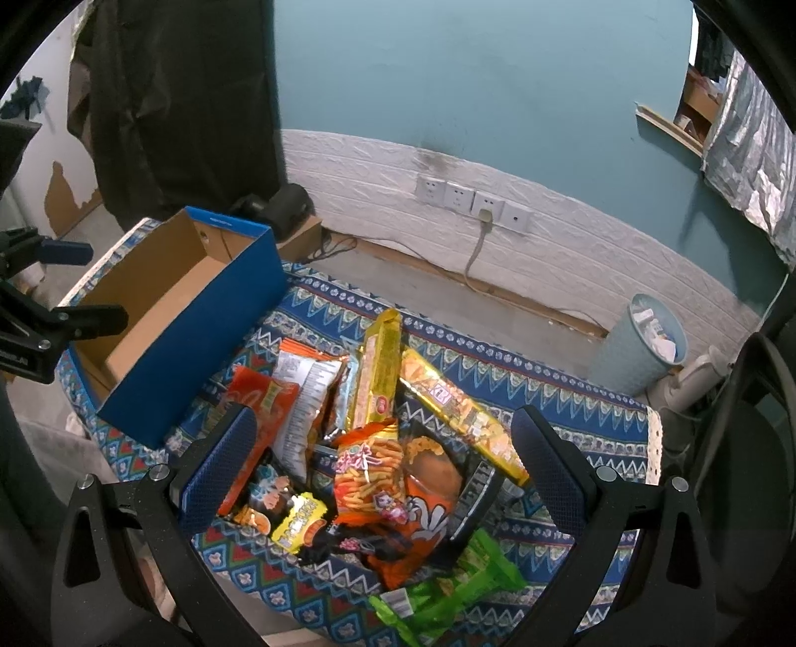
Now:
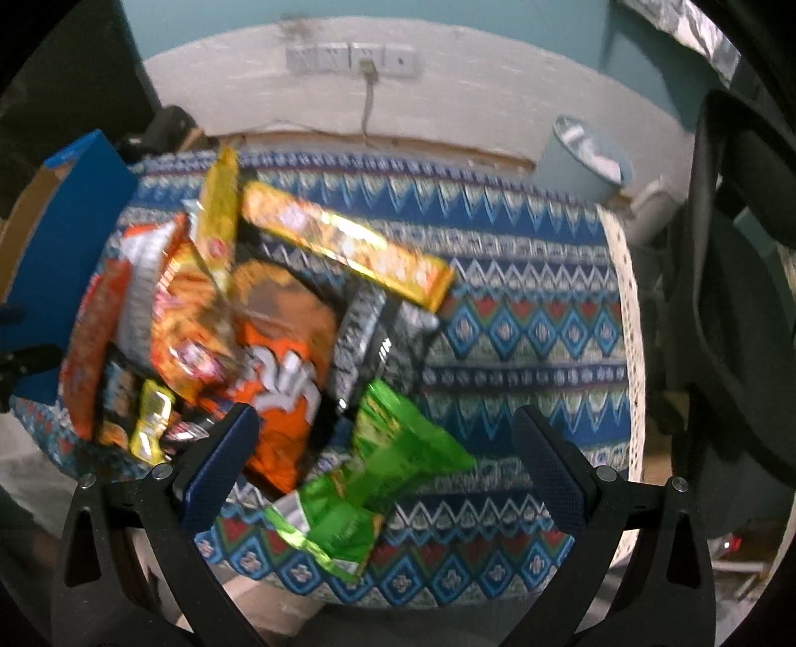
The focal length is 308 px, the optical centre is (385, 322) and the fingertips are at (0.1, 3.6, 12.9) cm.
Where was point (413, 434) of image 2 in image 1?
[496, 564]
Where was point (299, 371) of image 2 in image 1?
[442, 519]
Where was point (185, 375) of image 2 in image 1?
[374, 511]
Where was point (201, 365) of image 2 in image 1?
[390, 509]
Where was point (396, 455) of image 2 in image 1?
[488, 575]
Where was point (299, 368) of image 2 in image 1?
[443, 517]
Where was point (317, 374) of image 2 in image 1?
[449, 520]
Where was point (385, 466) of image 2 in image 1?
[481, 581]
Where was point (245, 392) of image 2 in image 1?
[409, 528]
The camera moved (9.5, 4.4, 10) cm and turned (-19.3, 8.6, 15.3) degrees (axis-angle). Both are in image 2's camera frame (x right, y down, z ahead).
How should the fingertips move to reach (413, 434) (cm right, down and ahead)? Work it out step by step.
In image 1: (496, 564)
Lens distortion: too large to triangulate
Depth by eye ≈ 18.0 cm
Right of the camera ≈ 1.7 cm
Down from the camera ≈ 6.9 cm
From the fingertips = (right, down, depth) − fingertips = (1.7, 6.9, 18.0) − (0.1, 3.6, 12.9) = (1.6, 3.3, 5.1) cm
Would closing now pinch that exact spot? no
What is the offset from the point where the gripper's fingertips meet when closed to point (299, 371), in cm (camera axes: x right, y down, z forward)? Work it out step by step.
In image 1: (442, 519)
Lens distortion: too large to triangulate
Depth by eye ≈ 17.3 cm
Right of the camera ≈ -5.0 cm
Down from the camera ≈ 2.9 cm
From the fingertips = (right, down, depth) − fingertips = (-5.0, 2.9, 17.3) − (0.1, 3.6, 12.9) = (-5.1, -0.7, 4.4) cm
Would closing now pinch that exact spot? no
